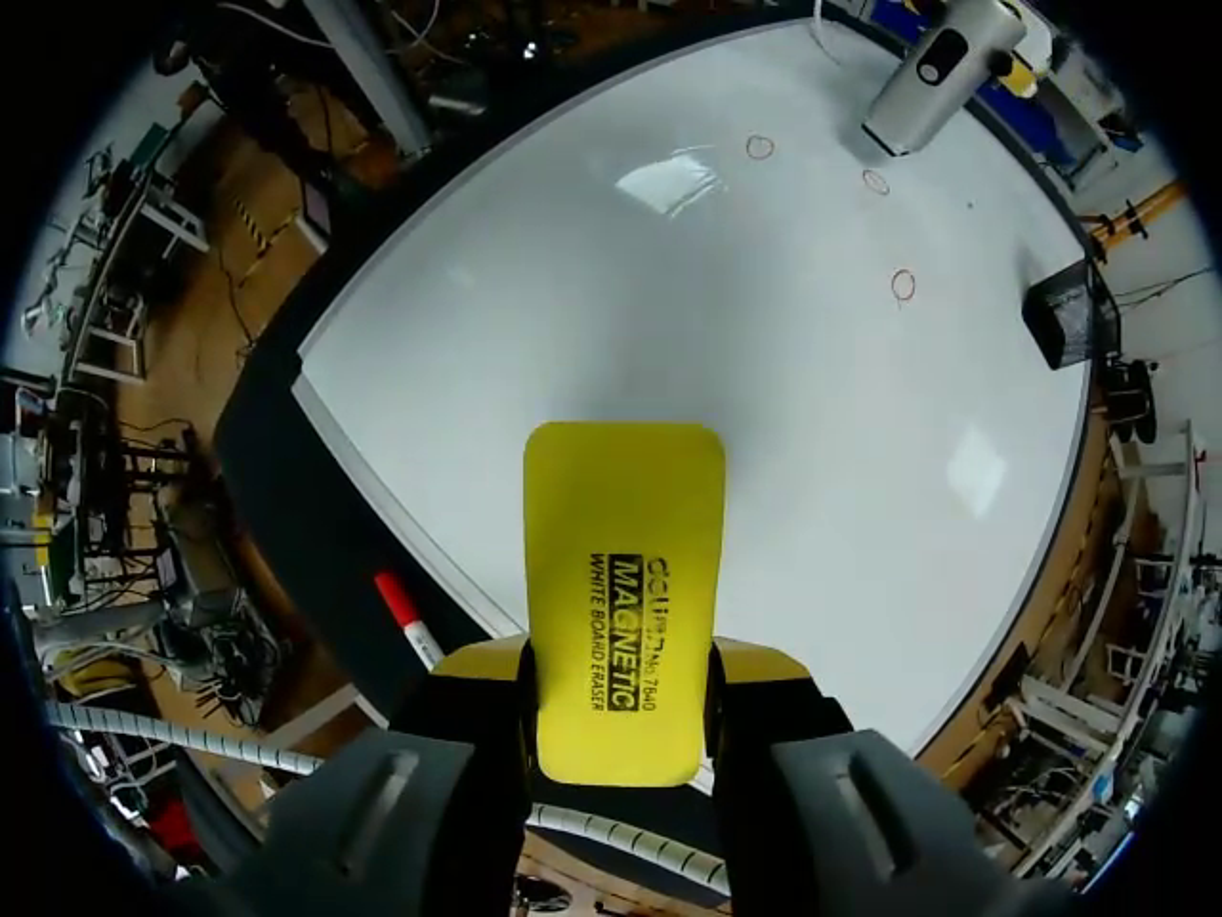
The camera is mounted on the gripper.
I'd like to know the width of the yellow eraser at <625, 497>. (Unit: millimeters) 47 mm.
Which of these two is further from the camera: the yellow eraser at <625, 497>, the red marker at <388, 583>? The red marker.
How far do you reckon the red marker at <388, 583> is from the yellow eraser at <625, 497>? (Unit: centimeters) 20.1 cm.
